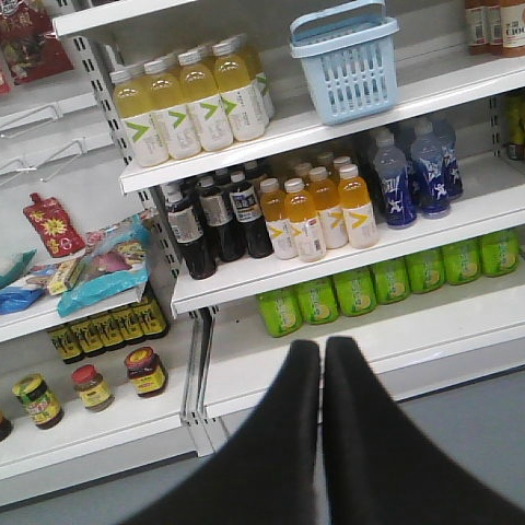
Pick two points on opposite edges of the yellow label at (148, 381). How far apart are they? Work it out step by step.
Actual size ≈ 7.1 cm
Opposite edges: (136, 388), (164, 374)
Size in pixels = sqrt((164 - 136)^2 + (388 - 374)^2) = 31 px
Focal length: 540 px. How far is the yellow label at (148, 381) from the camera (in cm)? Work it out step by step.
Depth = focal length * actual size / size in pixels = 540 * 7.1 / 31 = 123.7 cm
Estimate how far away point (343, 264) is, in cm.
112.2
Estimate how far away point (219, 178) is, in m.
1.155
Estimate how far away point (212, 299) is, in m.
1.119
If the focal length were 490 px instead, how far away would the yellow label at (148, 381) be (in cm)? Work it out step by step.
Depth = focal length * actual size / size in pixels = 490 * 7.1 / 31 = 112.2 cm
